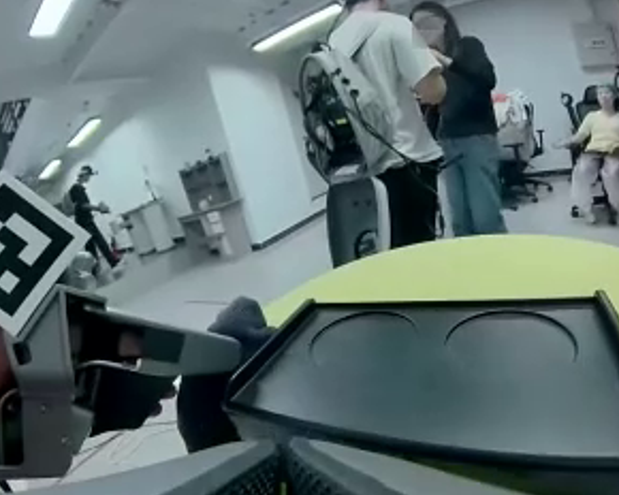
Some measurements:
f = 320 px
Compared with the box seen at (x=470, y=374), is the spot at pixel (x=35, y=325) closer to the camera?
Yes.
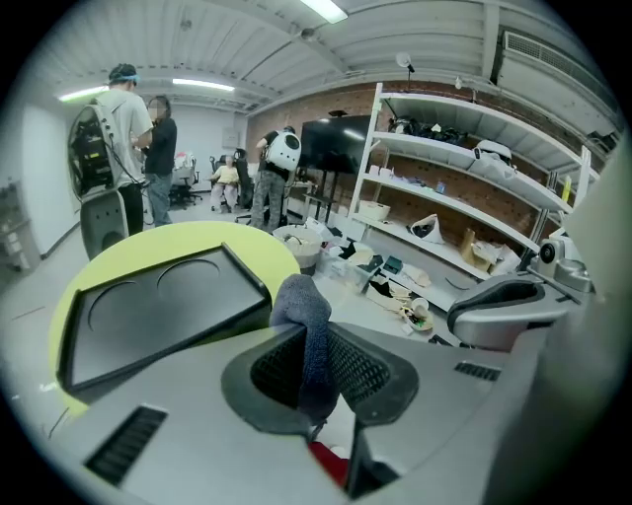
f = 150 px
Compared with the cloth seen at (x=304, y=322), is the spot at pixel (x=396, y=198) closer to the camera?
No.
